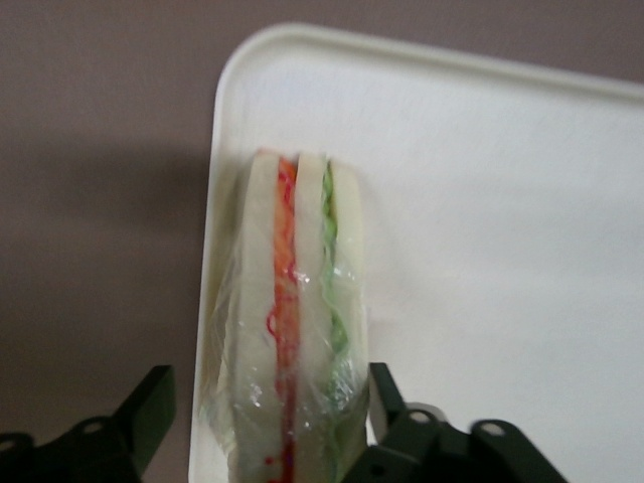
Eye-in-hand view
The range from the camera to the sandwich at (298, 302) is 6 inches.
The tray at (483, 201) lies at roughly 8 inches from the camera.
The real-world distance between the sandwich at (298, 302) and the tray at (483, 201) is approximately 4 inches.
